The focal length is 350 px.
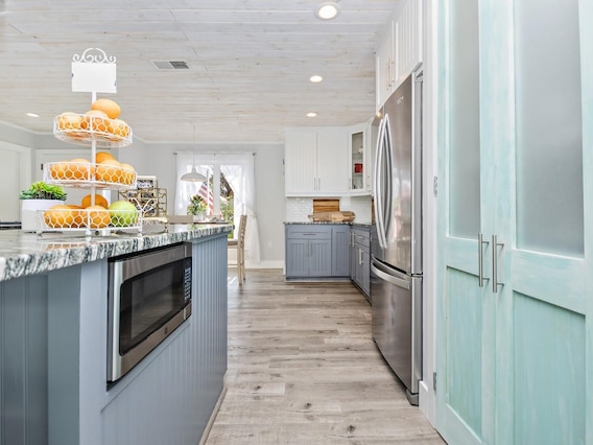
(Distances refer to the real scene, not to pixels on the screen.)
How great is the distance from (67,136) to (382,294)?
1.99 m

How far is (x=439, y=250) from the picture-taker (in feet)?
5.53

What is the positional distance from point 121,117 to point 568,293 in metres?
5.74

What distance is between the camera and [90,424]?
700 mm

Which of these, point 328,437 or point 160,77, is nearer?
point 328,437

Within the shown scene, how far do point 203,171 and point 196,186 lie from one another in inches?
12.7

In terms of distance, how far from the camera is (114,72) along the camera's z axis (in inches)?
44.8

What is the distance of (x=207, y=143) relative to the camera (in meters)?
7.16

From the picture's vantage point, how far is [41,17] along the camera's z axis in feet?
8.69

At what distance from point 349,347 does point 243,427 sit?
1211 millimetres

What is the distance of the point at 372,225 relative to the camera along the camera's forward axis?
2678mm

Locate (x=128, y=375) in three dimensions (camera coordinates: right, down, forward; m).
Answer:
(-0.41, 0.37, 0.87)

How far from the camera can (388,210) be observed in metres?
2.23

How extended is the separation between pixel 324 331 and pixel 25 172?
598 centimetres

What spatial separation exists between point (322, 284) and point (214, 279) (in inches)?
145

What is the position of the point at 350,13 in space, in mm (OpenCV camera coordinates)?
(394, -1532, 2585)

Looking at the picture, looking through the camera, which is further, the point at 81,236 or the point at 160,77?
the point at 160,77

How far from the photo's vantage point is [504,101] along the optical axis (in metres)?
1.17

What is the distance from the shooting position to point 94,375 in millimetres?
719

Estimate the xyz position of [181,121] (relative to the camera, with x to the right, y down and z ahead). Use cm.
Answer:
(-183, -160, 567)

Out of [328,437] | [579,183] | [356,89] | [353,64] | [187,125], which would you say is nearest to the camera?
[579,183]

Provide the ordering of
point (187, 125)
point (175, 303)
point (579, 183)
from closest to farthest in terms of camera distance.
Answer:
point (579, 183)
point (175, 303)
point (187, 125)
